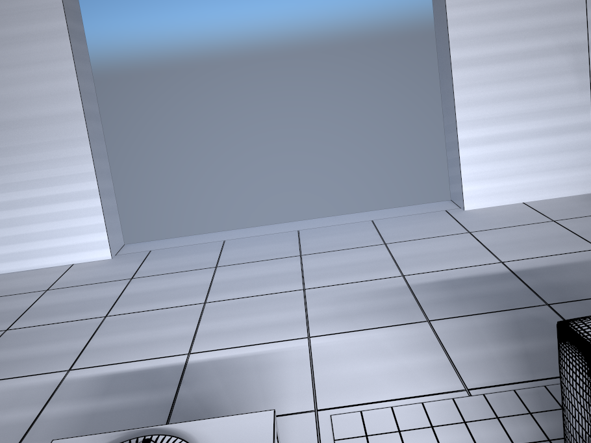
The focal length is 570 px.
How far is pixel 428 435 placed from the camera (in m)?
2.14

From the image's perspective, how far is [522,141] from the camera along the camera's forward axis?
14.6ft

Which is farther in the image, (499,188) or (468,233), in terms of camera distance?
(499,188)

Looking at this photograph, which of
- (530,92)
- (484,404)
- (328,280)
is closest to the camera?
(484,404)

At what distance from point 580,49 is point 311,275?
2.72 metres

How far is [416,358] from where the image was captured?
2640 mm

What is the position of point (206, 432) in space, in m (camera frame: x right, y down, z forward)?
(-0.25, 0.58, 1.68)

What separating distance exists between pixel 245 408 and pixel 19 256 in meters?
2.97

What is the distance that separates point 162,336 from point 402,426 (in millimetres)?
1484

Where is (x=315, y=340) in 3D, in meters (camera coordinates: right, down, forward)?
(0.10, 0.58, 2.92)

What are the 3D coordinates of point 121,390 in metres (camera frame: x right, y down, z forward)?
(-0.79, 0.76, 2.72)

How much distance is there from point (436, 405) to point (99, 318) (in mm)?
2123

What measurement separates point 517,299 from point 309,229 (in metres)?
1.96

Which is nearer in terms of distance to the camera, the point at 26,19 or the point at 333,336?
the point at 333,336

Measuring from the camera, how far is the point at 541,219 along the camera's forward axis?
4.16 meters

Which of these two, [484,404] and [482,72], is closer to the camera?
[484,404]

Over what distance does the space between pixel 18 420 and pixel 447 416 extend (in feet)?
5.93

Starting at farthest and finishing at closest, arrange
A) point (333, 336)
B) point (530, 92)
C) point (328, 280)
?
point (530, 92) → point (328, 280) → point (333, 336)

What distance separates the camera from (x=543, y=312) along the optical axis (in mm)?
2874

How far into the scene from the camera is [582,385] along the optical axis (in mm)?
1580

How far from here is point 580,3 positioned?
4.17 meters

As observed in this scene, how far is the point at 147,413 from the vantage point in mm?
2521

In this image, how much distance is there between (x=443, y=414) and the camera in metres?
2.24
